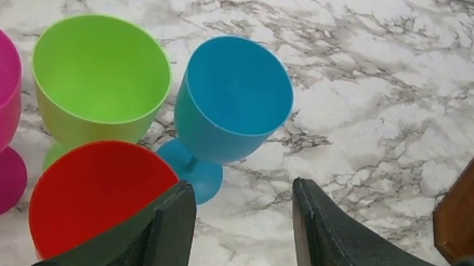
One person says the red cup at [104, 181] is left of the blue cup at [234, 102] in the camera view; another says right. Which word did the mistaken person use: right or left?
(A) left (B) right
B
When swapping the blue cup at [234, 102] and the red cup at [104, 181], which object travels toward the left of the frame: the blue cup at [234, 102] or the red cup at [104, 181]?
(A) the blue cup (B) the red cup
A
Sorting the blue cup at [234, 102] and the red cup at [104, 181] by pixel row counted from the top, smallest first, which ends up first in the list: the red cup at [104, 181] or the blue cup at [234, 102]?
(A) the blue cup (B) the red cup
A
If a scanner read this picture from top to bottom, which of the blue cup at [234, 102] or the red cup at [104, 181] would get scanned last?
(A) the blue cup (B) the red cup
B
